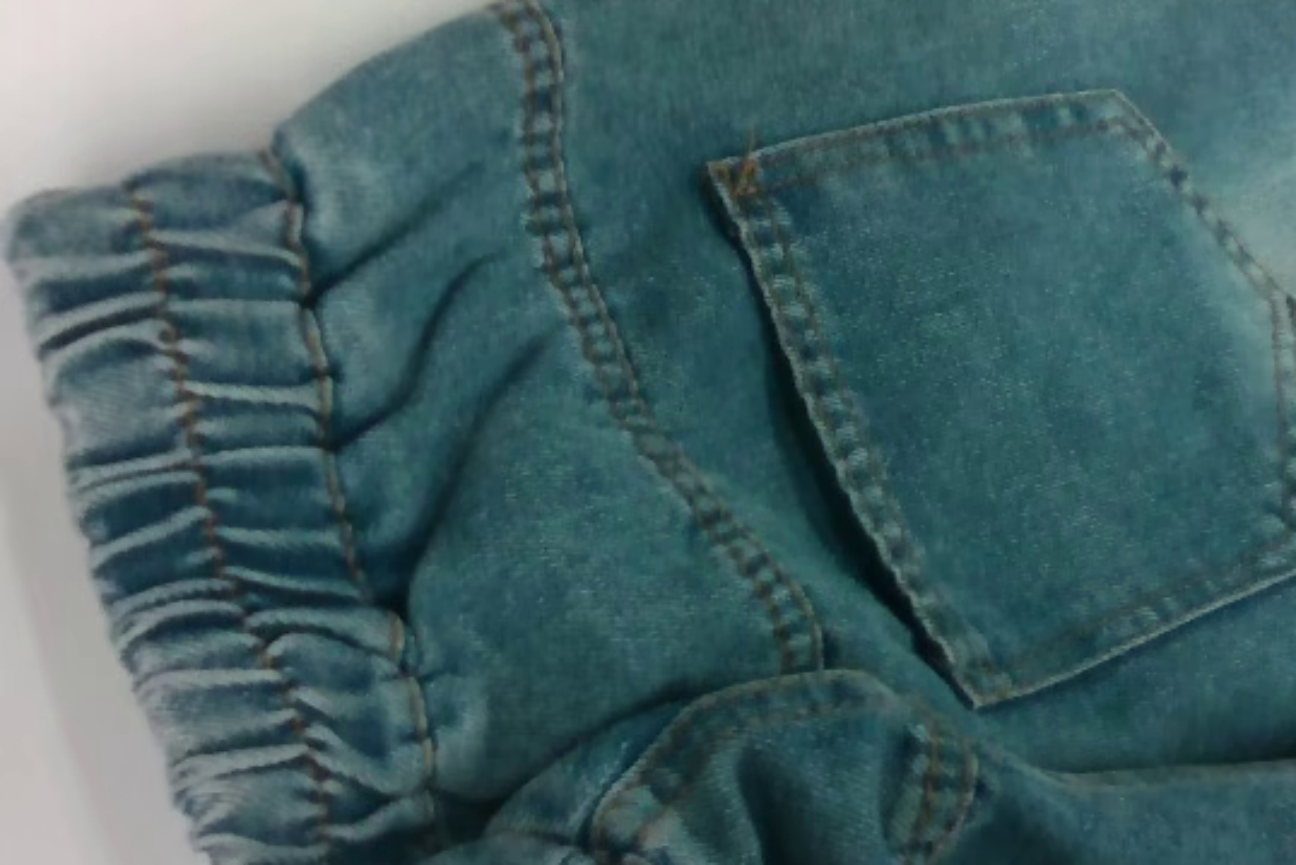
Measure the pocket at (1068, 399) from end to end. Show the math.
Actual span ≈ 11.7 cm
Edge pixels: (946, 109), (1166, 629)
Span in pixels = √((1166 - 946)² + (629 - 109)²) = 565 px
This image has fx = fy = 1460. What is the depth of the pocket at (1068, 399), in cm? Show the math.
Distance = focal length × actual span / span in pixels = 1460 × 11.7 / 565 = 30.2 cm
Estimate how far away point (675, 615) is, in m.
0.237
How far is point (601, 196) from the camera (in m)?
0.264
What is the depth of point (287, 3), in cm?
25.7
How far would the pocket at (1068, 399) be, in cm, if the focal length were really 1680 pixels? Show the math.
Distance = focal length × actual span / span in pixels = 1680 × 11.7 / 565 = 34.8 cm
